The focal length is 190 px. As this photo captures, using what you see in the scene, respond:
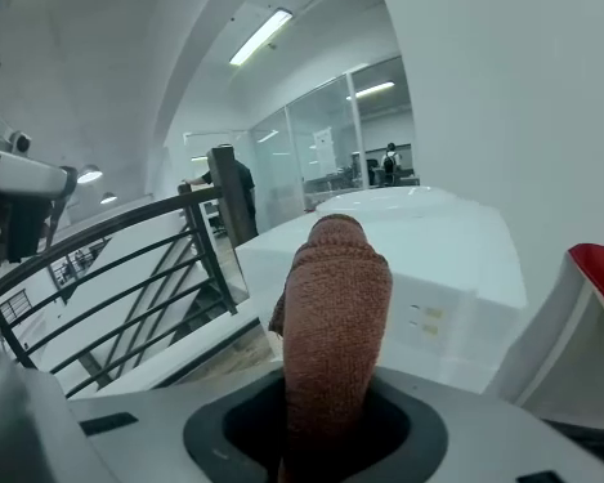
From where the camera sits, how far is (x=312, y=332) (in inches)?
2.66

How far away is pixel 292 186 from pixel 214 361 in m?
3.093

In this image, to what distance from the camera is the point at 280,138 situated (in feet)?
11.196

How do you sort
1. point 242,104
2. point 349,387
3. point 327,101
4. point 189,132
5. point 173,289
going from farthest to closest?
point 242,104, point 189,132, point 327,101, point 173,289, point 349,387

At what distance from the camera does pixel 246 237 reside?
4.673 feet

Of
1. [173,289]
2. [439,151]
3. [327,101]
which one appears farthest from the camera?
[327,101]

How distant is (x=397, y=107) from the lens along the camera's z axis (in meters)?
4.226

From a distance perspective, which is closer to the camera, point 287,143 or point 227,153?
point 227,153

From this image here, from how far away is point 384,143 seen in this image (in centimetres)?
481.6

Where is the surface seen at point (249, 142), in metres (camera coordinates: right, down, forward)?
(-1.142, -2.139, 3.989)

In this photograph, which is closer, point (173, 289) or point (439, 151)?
point (439, 151)

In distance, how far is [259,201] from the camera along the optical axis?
429.4cm

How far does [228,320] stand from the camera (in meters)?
1.433

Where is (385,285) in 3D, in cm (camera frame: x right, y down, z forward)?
(3.4, 1.8, 7.4)

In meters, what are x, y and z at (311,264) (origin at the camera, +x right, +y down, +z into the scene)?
(0.004, 0.009, 0.078)

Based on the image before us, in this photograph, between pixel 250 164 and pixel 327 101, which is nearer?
pixel 327 101

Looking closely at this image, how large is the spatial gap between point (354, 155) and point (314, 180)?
2.734 ft

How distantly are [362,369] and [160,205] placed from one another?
51.65 inches

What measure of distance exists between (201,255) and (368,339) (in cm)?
137.2

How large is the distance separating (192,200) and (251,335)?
101.0 centimetres

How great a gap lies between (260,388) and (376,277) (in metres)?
0.068

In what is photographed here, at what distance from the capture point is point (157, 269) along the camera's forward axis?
206.0cm

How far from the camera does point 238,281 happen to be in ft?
7.566
